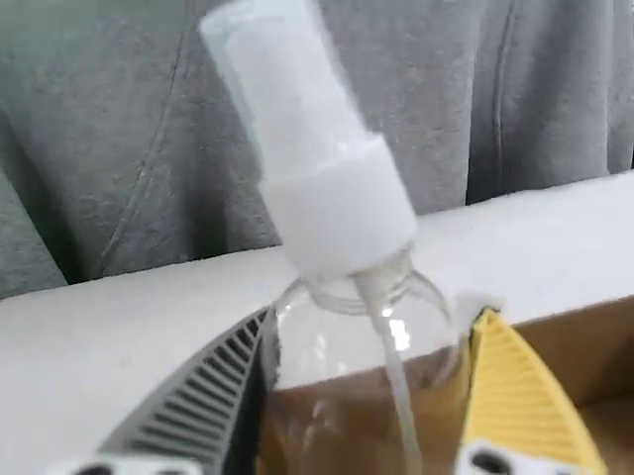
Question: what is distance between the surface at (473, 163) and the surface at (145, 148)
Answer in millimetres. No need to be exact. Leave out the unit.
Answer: 245

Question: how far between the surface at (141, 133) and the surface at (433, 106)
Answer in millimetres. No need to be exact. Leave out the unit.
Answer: 183

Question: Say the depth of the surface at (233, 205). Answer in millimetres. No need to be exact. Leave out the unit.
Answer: 297

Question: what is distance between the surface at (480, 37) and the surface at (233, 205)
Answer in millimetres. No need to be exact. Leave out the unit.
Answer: 200

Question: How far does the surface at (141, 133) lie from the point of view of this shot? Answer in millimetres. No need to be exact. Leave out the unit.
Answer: 269

